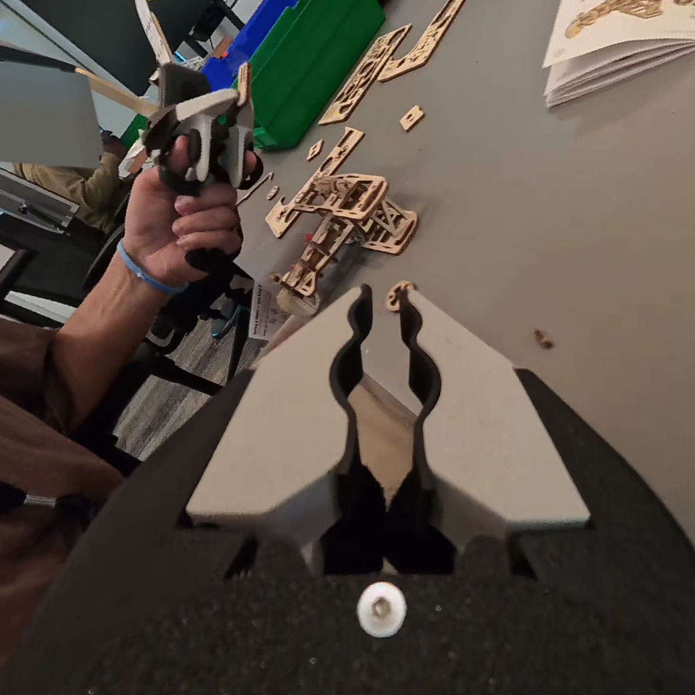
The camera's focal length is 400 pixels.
Looking through the camera, the surface at (x=524, y=540) is about 60 millimeters away.
Of the partly built wooden model at pixel (x=340, y=217) and the grey table at pixel (x=636, y=320), the one nearer the lens is the grey table.
Between the surface at (x=162, y=81) and the surface at (x=449, y=579), the object deeper in the scene is the surface at (x=162, y=81).
The image puts the surface at (x=201, y=665) at a depth of 48 millimeters.
The real-world distance between the partly built wooden model at pixel (x=340, y=217) and the grey table at pixel (x=636, y=320) is approximately 225 millimeters.
By my estimate, the surface at (x=691, y=363) is 143 millimeters from the camera.
The range from the camera to the surface at (x=352, y=454) is 76 millimeters.
From the lens, the surface at (x=593, y=441) is about 73 millimeters away.
